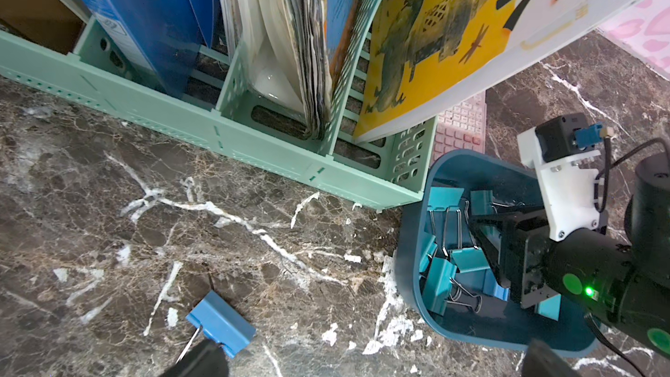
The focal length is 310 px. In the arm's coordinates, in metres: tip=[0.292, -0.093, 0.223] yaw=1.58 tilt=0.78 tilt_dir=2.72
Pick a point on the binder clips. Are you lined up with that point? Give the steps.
Binder clips: pixel (446, 263)
Spot straight below the gripper: (283, 290)
Error right in the picture ≈ 0.161 m
Error up in the picture ≈ 0.021 m
Picture right, in the arm's axes = (cos(yaw), sin(yaw)) = (cos(1.58), sin(1.58)) = (-0.009, 1.000)
Picture up, in the arm's axes = (-sin(yaw), cos(yaw)) = (-1.000, -0.009)
Move = error right * picture right + error up * picture up = 0.161 * (-0.009, 1.000) + 0.021 * (-1.000, -0.009) = (-0.022, 0.161) m
Goal = tip + move = (0.292, -0.093) + (-0.022, 0.161) = (0.270, 0.068) m
Length of the move = sqrt((-0.022)^2 + 0.161^2) = 0.162 m
Lined up (within 0.02 m)? 0.162 >= 0.02, so no
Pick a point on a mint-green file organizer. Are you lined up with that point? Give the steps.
Mint-green file organizer: pixel (274, 144)
Spot straight below the gripper: (283, 290)
Error right in the picture ≈ -0.023 m
Error up in the picture ≈ 0.101 m
Picture right, in the arm's axes = (cos(yaw), sin(yaw)) = (cos(1.58), sin(1.58)) = (-0.009, 1.000)
Picture up, in the arm's axes = (-sin(yaw), cos(yaw)) = (-1.000, -0.009)
Move = error right * picture right + error up * picture up = -0.023 * (-0.009, 1.000) + 0.101 * (-1.000, -0.009) = (-0.101, -0.024) m
Goal = tip + move = (0.292, -0.093) + (-0.101, -0.024) = (0.191, -0.117) m
Length of the move = sqrt((-0.101)^2 + (-0.024)^2) = 0.104 m
Lined up (within 0.02 m)? 0.104 >= 0.02, so no
